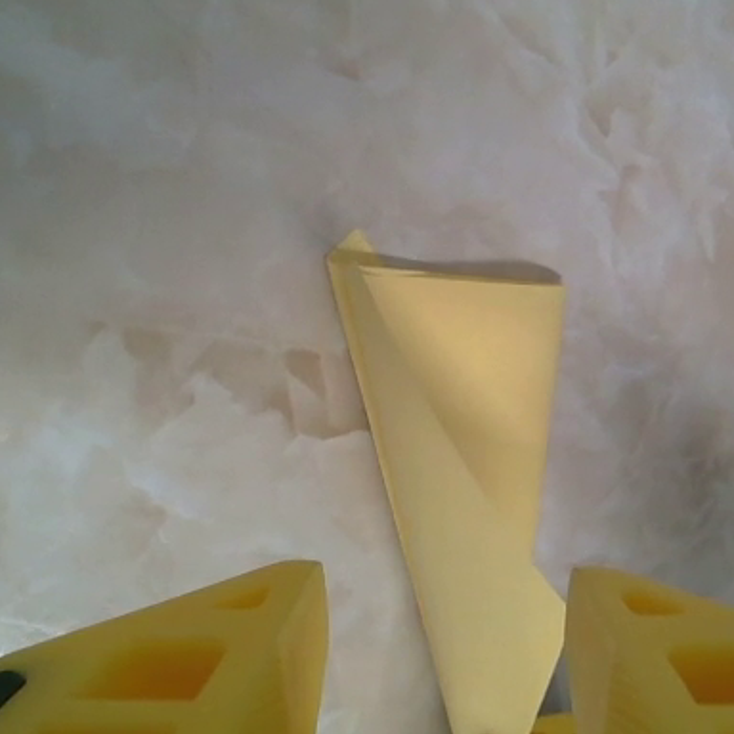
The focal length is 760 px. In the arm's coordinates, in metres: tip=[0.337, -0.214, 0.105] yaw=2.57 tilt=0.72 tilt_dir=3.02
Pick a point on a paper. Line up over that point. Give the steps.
Paper: pixel (452, 350)
Spot straight below the gripper: (189, 429)
Error right in the picture: about 0.067 m
Error up in the picture: about 0.011 m
Picture right, in the arm's axes = (cos(yaw), sin(yaw)) = (cos(2.57), sin(2.57)) = (-0.841, 0.541)
Picture up, in the arm's axes = (-sin(yaw), cos(yaw)) = (-0.541, -0.841)
Move = error right * picture right + error up * picture up = 0.067 * (-0.841, 0.541) + 0.011 * (-0.541, -0.841) = (-0.062, 0.027) m
Target = tip + move = (0.337, -0.214) + (-0.062, 0.027) = (0.275, -0.187) m
Length of the move = sqrt((-0.062)^2 + 0.027^2) = 0.068 m
Lined up before moving (within 0.02 m)? 0.068 >= 0.02, so no
